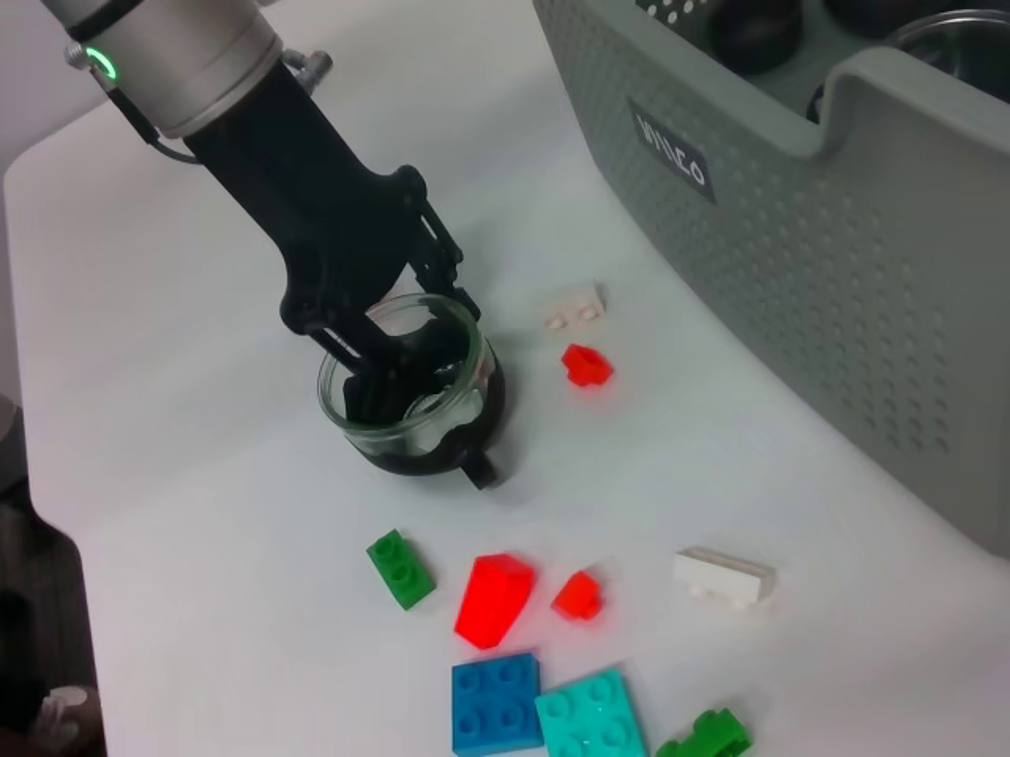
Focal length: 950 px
The side of the image the green brick at (390,552) must move toward to reach the teal block at (587,716) is the right.
The vertical direction in the picture that takes the teal block at (587,716) to the green brick at (390,552) is up.
